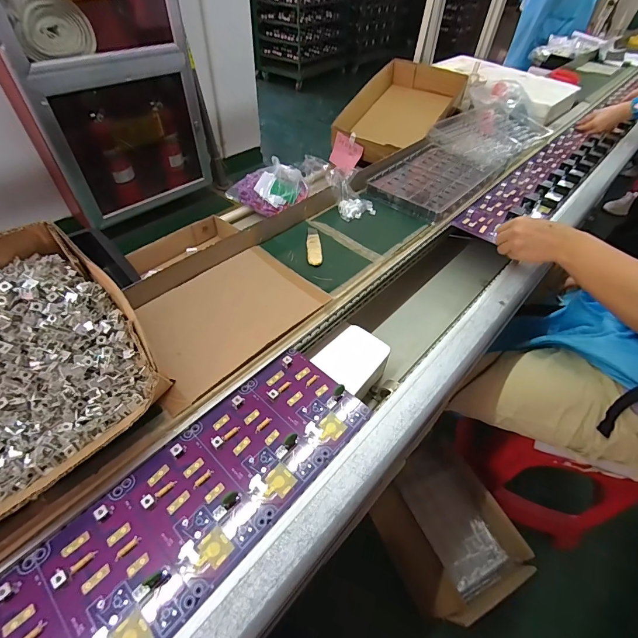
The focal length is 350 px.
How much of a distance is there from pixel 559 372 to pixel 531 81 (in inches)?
44.81

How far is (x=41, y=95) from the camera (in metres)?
1.322

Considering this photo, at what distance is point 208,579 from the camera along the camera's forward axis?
31.4cm

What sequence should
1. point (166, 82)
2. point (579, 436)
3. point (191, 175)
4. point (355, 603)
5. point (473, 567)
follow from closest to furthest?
point (579, 436) → point (473, 567) → point (355, 603) → point (166, 82) → point (191, 175)

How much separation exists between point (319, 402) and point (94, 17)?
1.865 meters

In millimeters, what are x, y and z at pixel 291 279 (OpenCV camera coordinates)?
(-44, -64, 568)

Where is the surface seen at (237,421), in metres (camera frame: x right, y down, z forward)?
(-0.097, 0.122, 0.415)

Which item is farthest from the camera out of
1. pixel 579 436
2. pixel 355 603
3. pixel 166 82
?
pixel 166 82

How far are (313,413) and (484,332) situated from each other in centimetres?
28.1

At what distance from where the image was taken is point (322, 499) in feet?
1.153

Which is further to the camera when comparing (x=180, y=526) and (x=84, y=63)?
(x=84, y=63)

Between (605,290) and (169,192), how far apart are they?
6.926 ft

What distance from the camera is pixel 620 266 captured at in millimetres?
476

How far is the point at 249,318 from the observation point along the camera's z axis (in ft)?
1.727

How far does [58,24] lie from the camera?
4.387 feet

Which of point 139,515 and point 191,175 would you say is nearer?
point 139,515

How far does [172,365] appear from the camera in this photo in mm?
450

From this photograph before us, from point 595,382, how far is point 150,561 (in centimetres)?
72.6

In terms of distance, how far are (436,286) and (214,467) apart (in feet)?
1.922

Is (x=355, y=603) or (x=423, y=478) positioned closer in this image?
(x=423, y=478)

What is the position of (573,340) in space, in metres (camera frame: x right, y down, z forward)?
(0.495, 0.041, 0.676)

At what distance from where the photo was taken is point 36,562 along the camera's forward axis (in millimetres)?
322

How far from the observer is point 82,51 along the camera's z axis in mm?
1426
